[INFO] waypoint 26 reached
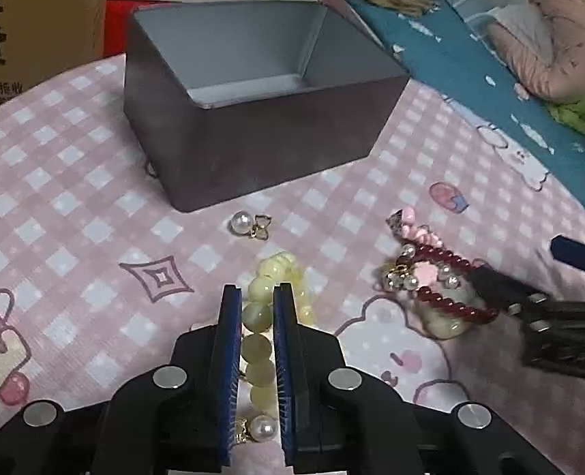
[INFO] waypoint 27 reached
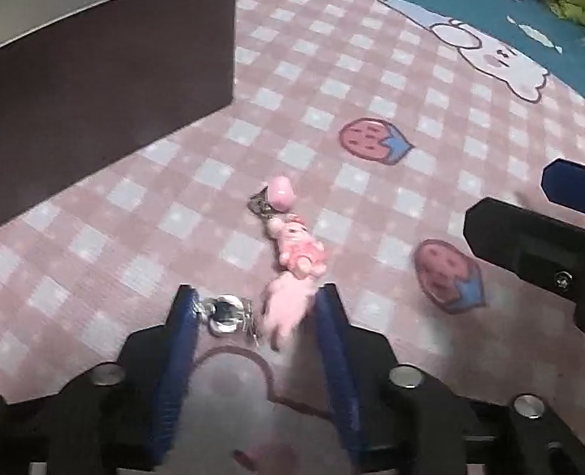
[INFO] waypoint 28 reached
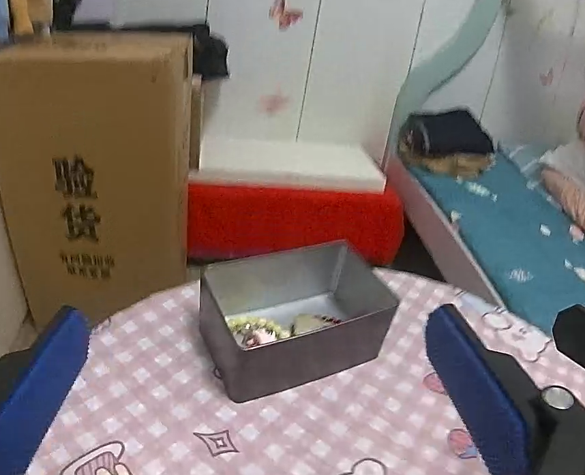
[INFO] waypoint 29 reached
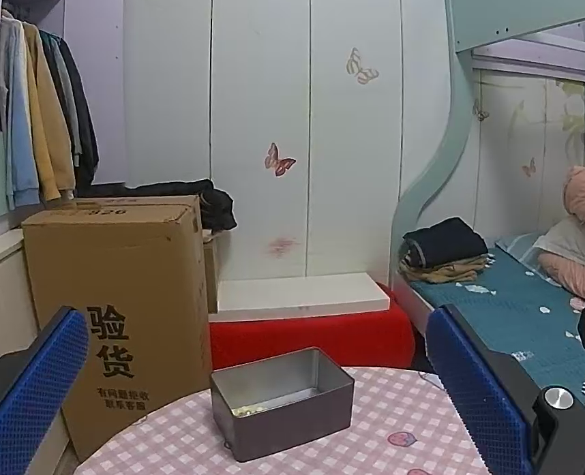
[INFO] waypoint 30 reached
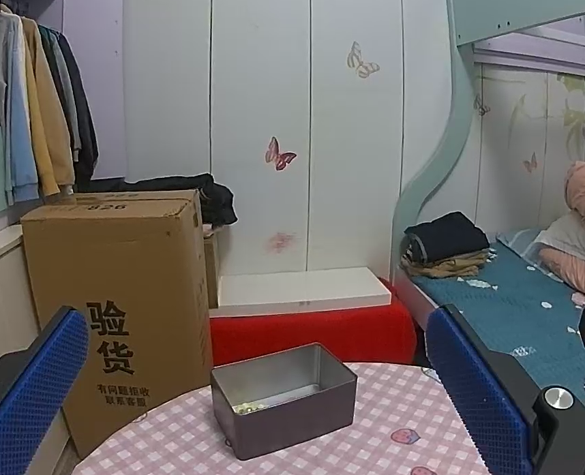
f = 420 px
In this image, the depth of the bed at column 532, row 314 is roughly 1229 mm.
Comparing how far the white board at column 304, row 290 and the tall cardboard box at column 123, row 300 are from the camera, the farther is the white board.
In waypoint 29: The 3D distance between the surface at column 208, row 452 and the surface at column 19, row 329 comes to 778 mm.
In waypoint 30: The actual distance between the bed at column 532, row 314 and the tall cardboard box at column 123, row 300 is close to 1244 mm.
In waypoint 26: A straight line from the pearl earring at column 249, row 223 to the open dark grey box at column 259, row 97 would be 67 mm long.
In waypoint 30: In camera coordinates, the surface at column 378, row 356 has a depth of 1566 mm.
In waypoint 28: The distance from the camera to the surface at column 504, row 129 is 1720 mm.
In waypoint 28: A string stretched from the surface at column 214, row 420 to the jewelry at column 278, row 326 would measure 112 mm.
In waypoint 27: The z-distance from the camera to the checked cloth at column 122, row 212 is 143 mm.
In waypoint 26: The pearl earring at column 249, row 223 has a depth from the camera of 212 mm.
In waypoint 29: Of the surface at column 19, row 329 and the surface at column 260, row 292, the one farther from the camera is the surface at column 260, row 292.
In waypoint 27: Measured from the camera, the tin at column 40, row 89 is 106 mm away.
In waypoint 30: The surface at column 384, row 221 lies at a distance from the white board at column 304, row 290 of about 487 mm.
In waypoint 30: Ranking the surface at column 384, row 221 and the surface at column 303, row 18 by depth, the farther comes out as the surface at column 384, row 221.
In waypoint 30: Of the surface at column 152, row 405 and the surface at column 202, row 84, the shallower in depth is the surface at column 152, row 405.
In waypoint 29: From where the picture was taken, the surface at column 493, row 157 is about 1792 mm away.
